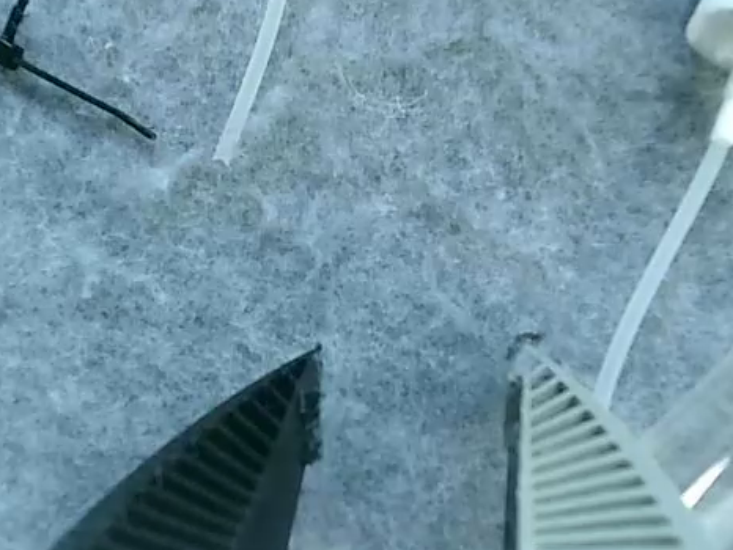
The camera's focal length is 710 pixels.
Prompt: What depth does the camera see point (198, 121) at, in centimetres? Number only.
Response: 13.7

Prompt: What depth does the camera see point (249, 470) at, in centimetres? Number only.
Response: 10.1

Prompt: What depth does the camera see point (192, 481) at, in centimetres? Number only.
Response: 9.6

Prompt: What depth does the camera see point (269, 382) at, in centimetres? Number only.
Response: 11.7

